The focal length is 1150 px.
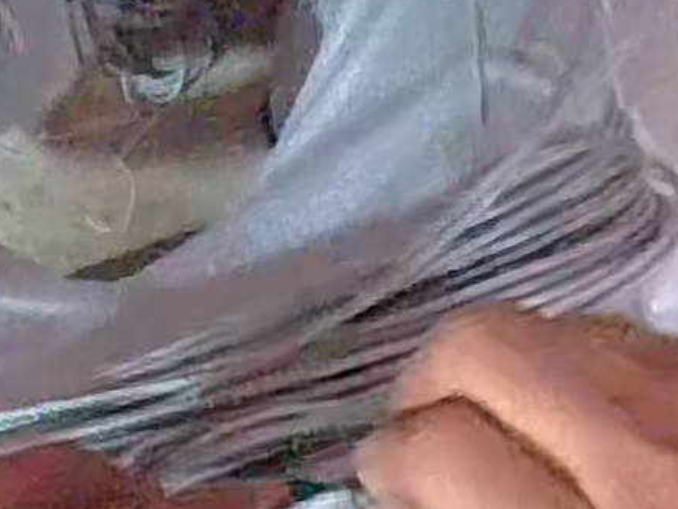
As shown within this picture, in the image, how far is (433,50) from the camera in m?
0.496

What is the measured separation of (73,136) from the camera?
1.031 m

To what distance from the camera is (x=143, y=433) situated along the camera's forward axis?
35.5 cm

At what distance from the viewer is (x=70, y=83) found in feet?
3.323

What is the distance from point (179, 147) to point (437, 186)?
634 mm

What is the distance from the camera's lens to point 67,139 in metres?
1.031

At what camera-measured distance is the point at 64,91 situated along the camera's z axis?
101.4cm

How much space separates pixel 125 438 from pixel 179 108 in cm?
72.5

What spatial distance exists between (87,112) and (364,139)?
60.1 cm

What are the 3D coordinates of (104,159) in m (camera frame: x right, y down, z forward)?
(-0.215, -0.087, 1.045)

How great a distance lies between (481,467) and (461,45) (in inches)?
11.44

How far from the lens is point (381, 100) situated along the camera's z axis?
19.30 inches

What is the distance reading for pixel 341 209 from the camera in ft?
1.498

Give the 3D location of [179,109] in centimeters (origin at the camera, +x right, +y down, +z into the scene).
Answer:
(-14.6, -13.2, 104.7)

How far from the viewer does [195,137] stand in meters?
1.060

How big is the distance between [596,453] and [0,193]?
2.876ft

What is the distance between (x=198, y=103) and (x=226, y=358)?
2.298ft

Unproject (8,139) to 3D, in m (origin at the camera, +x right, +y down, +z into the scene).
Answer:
(-0.299, -0.104, 1.015)
